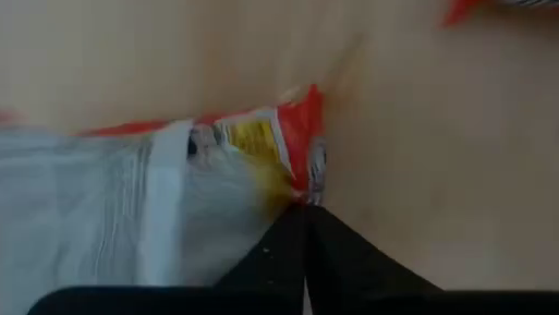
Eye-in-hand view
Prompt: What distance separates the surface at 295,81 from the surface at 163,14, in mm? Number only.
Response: 50

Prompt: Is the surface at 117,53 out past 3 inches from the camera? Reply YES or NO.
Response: YES

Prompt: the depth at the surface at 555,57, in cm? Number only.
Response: 10.5

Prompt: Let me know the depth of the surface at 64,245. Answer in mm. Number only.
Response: 133

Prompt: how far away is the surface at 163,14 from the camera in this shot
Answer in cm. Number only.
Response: 11.9

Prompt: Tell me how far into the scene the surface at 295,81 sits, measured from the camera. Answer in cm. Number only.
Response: 11.6

